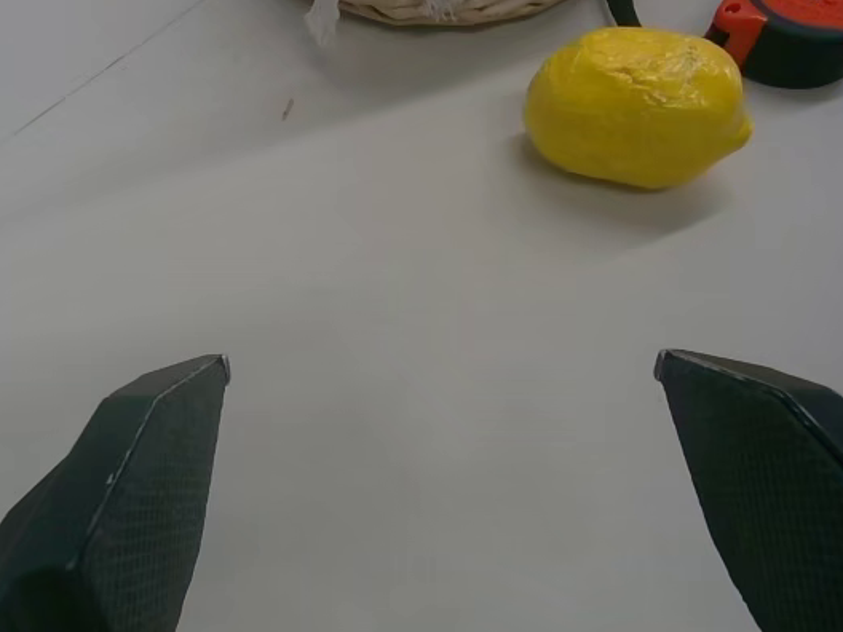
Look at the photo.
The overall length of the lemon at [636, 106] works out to 3.0 inches.
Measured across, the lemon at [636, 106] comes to 2.1 inches.
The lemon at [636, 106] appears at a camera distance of 8.3 inches.
